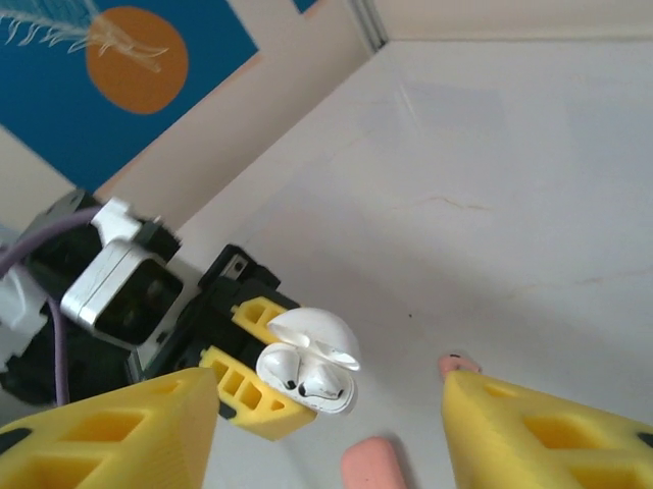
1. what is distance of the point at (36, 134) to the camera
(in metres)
Around 0.622 m.
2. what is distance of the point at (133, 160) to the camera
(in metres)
Around 0.710 m.
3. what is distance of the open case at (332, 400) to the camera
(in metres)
Around 0.175 m.
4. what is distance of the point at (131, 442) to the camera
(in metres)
Around 0.060 m.
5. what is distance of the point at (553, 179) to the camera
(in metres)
Around 0.394 m.
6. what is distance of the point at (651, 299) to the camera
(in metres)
Around 0.287 m.
